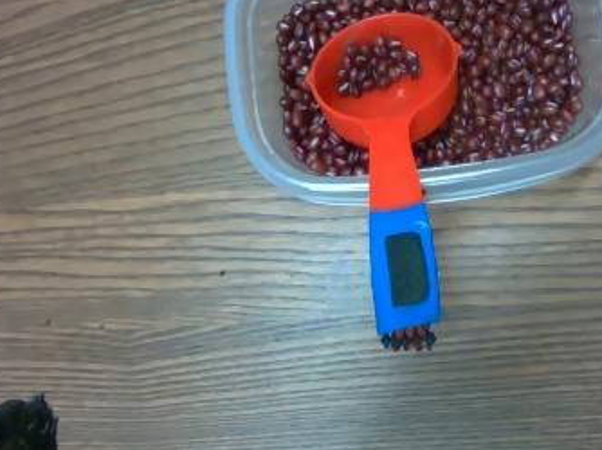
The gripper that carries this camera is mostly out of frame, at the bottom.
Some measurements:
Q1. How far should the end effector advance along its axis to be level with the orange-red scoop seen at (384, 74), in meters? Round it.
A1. Roughly 0.21 meters.

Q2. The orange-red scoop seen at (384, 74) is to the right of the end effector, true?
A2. yes

